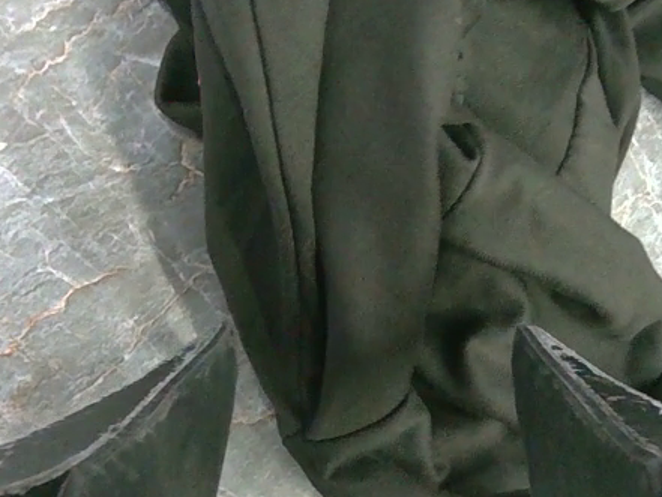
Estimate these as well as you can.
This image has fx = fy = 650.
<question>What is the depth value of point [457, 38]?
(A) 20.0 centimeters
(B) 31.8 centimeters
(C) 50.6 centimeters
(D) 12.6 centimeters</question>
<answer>(D) 12.6 centimeters</answer>
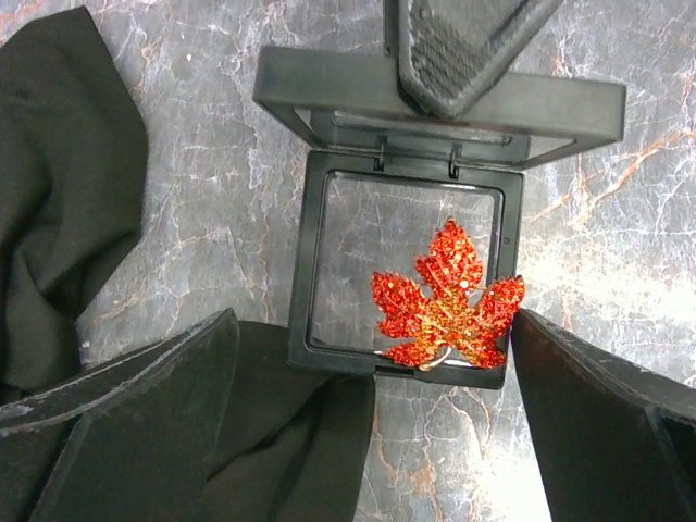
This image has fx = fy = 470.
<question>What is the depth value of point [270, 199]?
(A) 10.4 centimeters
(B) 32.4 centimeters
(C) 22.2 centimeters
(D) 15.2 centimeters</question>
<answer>(C) 22.2 centimeters</answer>
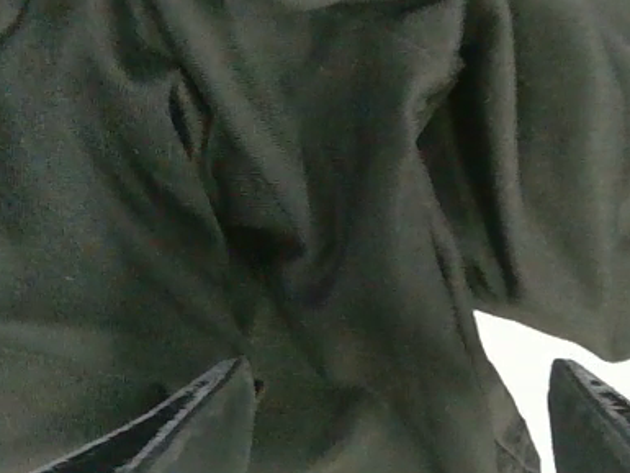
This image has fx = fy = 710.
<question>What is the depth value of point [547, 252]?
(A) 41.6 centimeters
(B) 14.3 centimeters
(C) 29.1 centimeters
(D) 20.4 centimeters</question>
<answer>(B) 14.3 centimeters</answer>
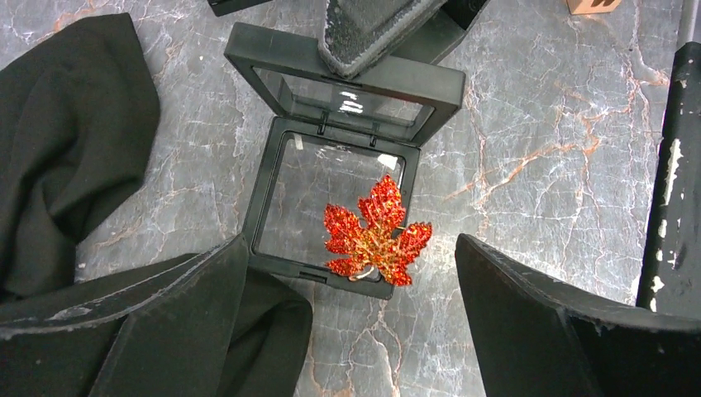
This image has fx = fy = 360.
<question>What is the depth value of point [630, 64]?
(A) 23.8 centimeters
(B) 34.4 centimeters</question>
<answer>(A) 23.8 centimeters</answer>
